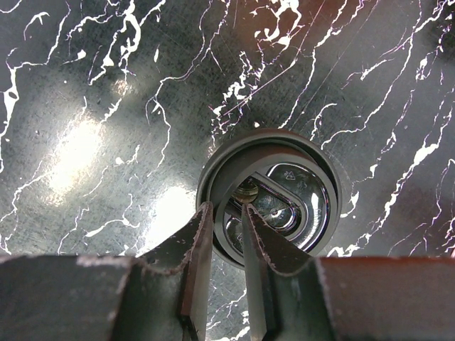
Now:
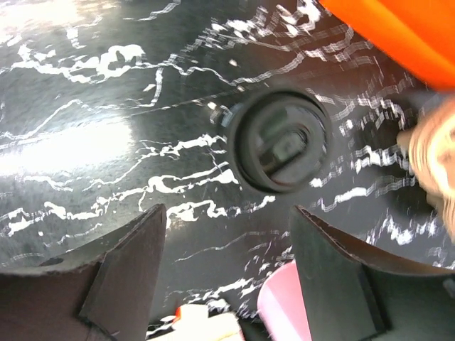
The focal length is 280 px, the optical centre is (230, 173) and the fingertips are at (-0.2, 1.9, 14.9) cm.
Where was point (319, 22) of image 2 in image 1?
[301, 4]
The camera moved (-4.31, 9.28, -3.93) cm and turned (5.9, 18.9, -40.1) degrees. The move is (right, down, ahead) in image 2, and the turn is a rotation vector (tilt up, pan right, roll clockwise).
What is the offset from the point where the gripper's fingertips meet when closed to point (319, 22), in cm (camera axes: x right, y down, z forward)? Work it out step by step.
In image 1: (301, 4)
Lens distortion: small
Corrected for the turn = (301, 4) rotated by (-5.9, -18.9, 40.1) degrees = (285, 96)
Disparity in y = 96 - 22 = 74 px
Pixels from centre = 96 - 173 = -77 px
Depth = (focal length · move down - pixels from centre · move ahead) / disparity = (280 · 9.28 - (-77) · (-3.93)) / 74 = (2598.4 - 302.61) / 74 = 2295.79 / 74 = 31.0 cm
Right of the camera ≈ 10.1 cm
Down from the camera ≈ -16.9 cm
Offset = (right, down, depth) - fingertips = (10.1, -16.9, 31.0) - (-0.2, 1.9, 14.9) = (10.3, -18.8, 16.1) cm
Between the fingers? no
